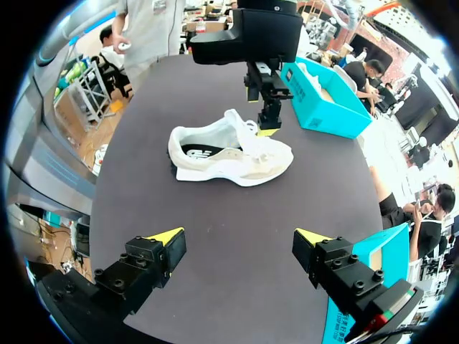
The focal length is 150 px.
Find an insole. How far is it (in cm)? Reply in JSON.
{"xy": [195, 150], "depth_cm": 32.6}
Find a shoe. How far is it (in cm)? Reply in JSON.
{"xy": [244, 159], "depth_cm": 29.0}
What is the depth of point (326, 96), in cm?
61.5
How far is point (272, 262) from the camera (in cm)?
29.2
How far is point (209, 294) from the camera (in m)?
0.24
